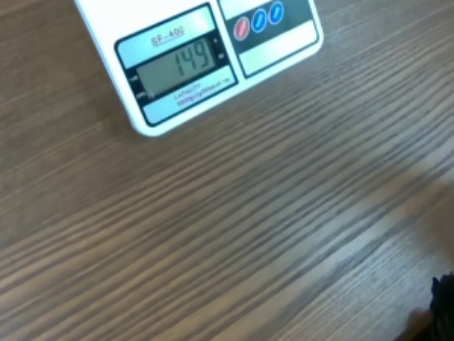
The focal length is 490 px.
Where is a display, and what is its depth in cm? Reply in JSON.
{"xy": [188, 62], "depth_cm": 30.2}
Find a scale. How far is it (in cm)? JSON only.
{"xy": [202, 37], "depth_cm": 30.5}
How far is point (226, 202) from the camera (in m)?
0.332
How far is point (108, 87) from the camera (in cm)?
30.0
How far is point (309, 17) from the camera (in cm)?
34.1
